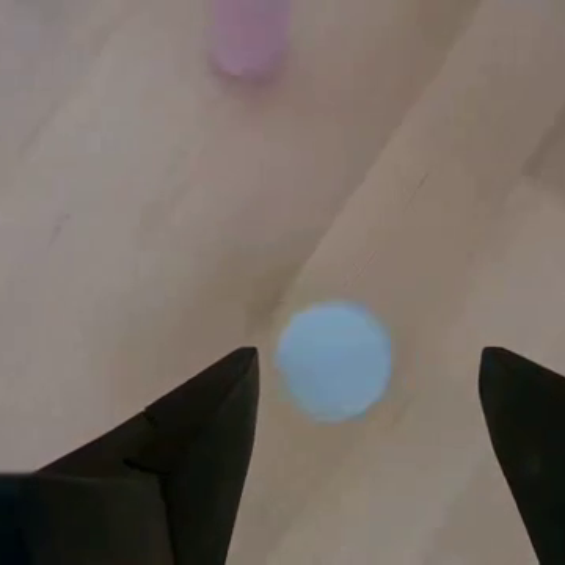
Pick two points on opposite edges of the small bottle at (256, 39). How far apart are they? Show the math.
True size ≈ 2.5 cm
Edge pixels: (211, 39), (286, 39)
Size in pixels = 286 - 211 = 75 px
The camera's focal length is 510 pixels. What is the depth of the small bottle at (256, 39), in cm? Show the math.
Distance = focal length · true size / size in pixels = 510 · 2.5 / 75 = 17.0 cm
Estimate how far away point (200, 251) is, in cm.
17.0
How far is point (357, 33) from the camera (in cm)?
17.6
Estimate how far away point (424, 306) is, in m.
0.183
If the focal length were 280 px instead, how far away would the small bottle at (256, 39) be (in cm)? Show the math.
Distance = focal length · true size / size in pixels = 280 · 2.5 / 75 = 9.3 cm
